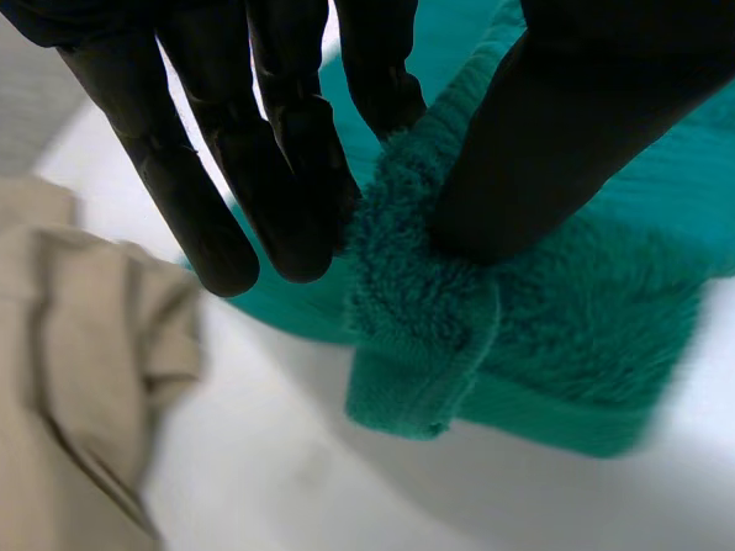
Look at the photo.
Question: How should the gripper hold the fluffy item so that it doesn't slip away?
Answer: Pinch a fold of the fabric firmly between the thumb and fingers.

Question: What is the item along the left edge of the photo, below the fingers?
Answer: It is a crumpled piece of beige fabric.

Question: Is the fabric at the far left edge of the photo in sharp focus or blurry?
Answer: Blurry

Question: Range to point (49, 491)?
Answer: Estimated at 18.4 cm.

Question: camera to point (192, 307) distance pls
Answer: Maybe 23.6 cm.

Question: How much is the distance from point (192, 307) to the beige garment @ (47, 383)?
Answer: I get 7.1 cm.

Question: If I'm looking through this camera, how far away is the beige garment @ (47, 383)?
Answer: It's about 21.3 cm away.

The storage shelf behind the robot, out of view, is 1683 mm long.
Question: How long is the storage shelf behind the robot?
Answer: 1683 mm

